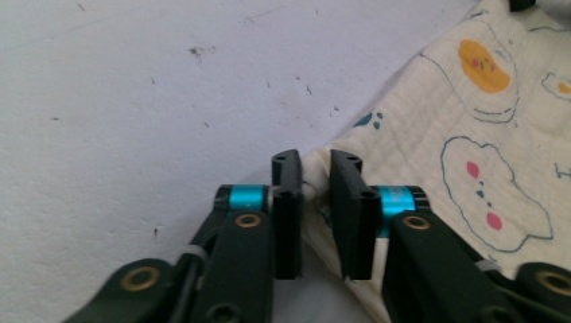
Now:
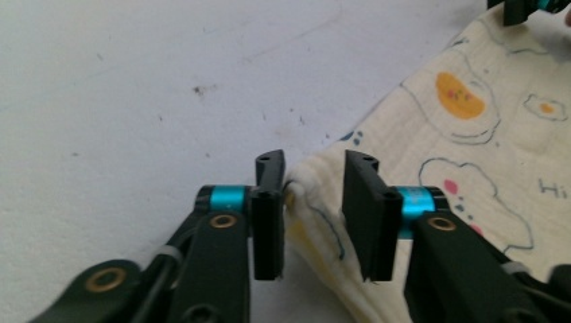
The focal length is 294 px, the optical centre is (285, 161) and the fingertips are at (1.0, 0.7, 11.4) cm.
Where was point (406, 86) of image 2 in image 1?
[427, 55]
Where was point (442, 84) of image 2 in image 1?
[465, 52]
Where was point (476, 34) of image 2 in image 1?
[494, 6]
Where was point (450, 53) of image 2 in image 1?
[470, 22]
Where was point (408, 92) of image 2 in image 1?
[431, 61]
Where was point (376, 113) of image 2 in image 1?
[396, 89]
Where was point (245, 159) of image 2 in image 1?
[248, 130]
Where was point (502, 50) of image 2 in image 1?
[521, 25]
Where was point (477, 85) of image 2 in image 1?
[501, 56]
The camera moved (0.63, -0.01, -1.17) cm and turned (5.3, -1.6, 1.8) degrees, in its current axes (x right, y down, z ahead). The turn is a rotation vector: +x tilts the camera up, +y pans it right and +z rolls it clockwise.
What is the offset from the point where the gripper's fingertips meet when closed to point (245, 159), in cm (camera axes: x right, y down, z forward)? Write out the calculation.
Same point in image 1: (248, 130)
Lens distortion: small
With the camera's turn undone = (248, 130) rotated by (-5.3, 1.6, -1.8) degrees = (256, 158)
Parallax in x = 256 − 245 = 11 px
Pixels from centre = 256 − 285 = -29 px
Depth = (focal length × move right − pixels from centre × move ahead) / parallax = (294 × 0.63 − (-29) × (-1.17)) / 11 = (185.22 − 33.93) / 11 = 151.29 / 11 = 13.8 cm
Right of the camera = (x − centre x) × depth / focal length = (245 − 285) × 13.8 / 294 = -1.9 cm
Down from the camera = (y − centre y) × depth / focal length = (159 − 161) × 13.8 / 294 = -0.1 cm
Offset = (right, down, depth) − fingertips = (-1.9, -0.1, 13.8) − (1.0, 0.7, 11.4) = (-2.9, -0.8, 2.4) cm
Would the fingertips close on that exact spot? no
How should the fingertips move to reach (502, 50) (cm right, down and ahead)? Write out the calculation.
Same point in image 1: (521, 25)
Lens distortion: small
With the camera's turn undone = (521, 25) rotated by (-5.3, 1.6, -1.8) degrees = (521, 47)
Parallax in x = 521 − 502 = 19 px
Pixels from centre = 521 − 285 = 236 px
Depth = (focal length × move right − pixels from centre × move ahead) / parallax = (294 × 0.63 − 236 × (-1.17)) / 19 = (185.22 − (-276.12)) / 19 = 461.34 / 19 = 24.3 cm
Right of the camera ≈ 18.2 cm
Down from the camera ≈ -9.3 cm
Offset = (right, down, depth) − fingertips = (18.2, -9.3, 24.3) − (1.0, 0.7, 11.4) = (17.2, -10.0, 12.9) cm
Would the fingertips close on that exact spot? no
